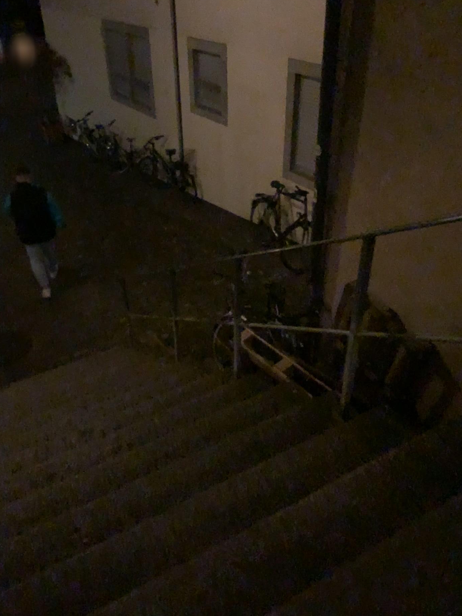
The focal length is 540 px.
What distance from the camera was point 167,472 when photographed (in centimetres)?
226

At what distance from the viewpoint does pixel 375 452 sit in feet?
6.72

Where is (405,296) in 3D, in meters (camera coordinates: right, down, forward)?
(1.23, -0.08, 3.80)

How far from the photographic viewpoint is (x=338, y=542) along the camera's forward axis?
1545 mm

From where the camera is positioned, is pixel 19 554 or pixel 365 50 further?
pixel 365 50

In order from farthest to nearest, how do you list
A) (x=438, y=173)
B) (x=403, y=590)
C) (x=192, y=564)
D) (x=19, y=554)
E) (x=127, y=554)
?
1. (x=438, y=173)
2. (x=19, y=554)
3. (x=127, y=554)
4. (x=192, y=564)
5. (x=403, y=590)

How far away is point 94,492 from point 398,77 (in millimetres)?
2895

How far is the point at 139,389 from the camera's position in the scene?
380 centimetres

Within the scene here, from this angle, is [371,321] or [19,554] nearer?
[19,554]

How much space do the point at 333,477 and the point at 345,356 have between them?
51cm

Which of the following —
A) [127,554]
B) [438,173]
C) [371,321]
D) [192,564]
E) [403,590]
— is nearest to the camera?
[403,590]

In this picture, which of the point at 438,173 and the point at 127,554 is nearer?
the point at 127,554

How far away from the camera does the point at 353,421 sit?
2231mm

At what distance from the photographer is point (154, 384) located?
12.5 ft

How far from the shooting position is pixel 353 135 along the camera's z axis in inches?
146

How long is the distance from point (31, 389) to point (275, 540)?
356cm

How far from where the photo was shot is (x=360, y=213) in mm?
3897

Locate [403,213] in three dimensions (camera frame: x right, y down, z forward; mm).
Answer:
(1144, -628, 3561)

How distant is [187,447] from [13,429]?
1670 millimetres

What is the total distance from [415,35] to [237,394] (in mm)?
2316

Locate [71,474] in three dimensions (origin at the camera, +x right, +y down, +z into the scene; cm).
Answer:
(-77, 80, 260)

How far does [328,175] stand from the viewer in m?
3.83

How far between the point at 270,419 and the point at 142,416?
944 mm
